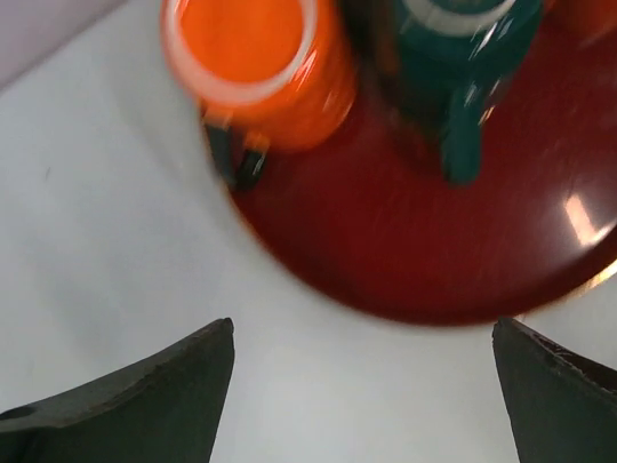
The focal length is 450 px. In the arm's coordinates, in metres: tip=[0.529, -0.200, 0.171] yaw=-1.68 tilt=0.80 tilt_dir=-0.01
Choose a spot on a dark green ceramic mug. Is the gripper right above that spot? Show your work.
Dark green ceramic mug: pixel (448, 54)
Spot straight below the gripper: (387, 278)
Offset right in the image ≈ 0.030 m
Offset up in the image ≈ 0.101 m
Image right, in the arm's axes = (cos(yaw), sin(yaw)) = (cos(-1.68), sin(-1.68)) = (-0.109, -0.994)
Image up, in the arm's axes = (-sin(yaw), cos(yaw)) = (0.994, -0.109)
Move = offset right × image right + offset up × image up = 0.030 × (-0.109, -0.994) + 0.101 × (0.994, -0.109) = (0.097, -0.041) m
Goal = tip + move = (0.529, -0.200) + (0.097, -0.041) = (0.626, -0.241) m
Distance to move = √(0.097² + (-0.041)²) = 0.105 m
Lined up (within 0.02 m)? 0.105 ≥ 0.02, so no
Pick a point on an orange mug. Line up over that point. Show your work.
Orange mug: pixel (265, 63)
Spot straight below the gripper: (387, 278)
Offset right in the image ≈ -0.050 m
Offset up in the image ≈ 0.106 m
Image right, in the arm's axes = (cos(yaw), sin(yaw)) = (cos(-1.68), sin(-1.68)) = (-0.109, -0.994)
Image up, in the arm's axes = (-sin(yaw), cos(yaw)) = (0.994, -0.109)
Move = offset right × image right + offset up × image up = -0.050 × (-0.109, -0.994) + 0.106 × (0.994, -0.109) = (0.111, 0.038) m
Goal = tip + move = (0.529, -0.200) + (0.111, 0.038) = (0.640, -0.162) m
Distance to move = √(0.111² + 0.038²) = 0.117 m
Lined up to begin with (within 0.02 m)? 0.117 ≥ 0.02, so no
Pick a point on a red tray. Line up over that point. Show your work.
Red tray: pixel (595, 137)
Spot straight below the gripper: (387, 278)
Offset right in the image ≈ 0.127 m
Offset up in the image ≈ 0.087 m
Image right, in the arm's axes = (cos(yaw), sin(yaw)) = (cos(-1.68), sin(-1.68)) = (-0.109, -0.994)
Image up, in the arm's axes = (-sin(yaw), cos(yaw)) = (0.994, -0.109)
Move = offset right × image right + offset up × image up = 0.127 × (-0.109, -0.994) + 0.087 × (0.994, -0.109) = (0.073, -0.136) m
Goal = tip + move = (0.529, -0.200) + (0.073, -0.136) = (0.602, -0.336) m
Distance to move = √(0.073² + (-0.136)²) = 0.154 m
Lined up to begin with (within 0.02 m)? 0.154 ≥ 0.02, so no
